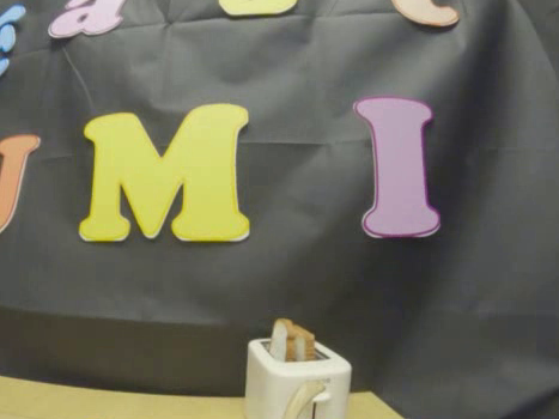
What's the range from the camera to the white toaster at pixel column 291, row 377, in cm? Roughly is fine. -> 47 centimetres
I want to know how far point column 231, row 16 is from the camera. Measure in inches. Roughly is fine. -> 35 inches
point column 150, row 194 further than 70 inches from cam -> no
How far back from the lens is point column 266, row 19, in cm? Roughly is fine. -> 87 centimetres
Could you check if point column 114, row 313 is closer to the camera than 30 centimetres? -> no
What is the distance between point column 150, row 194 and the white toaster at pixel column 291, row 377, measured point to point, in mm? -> 491 millimetres
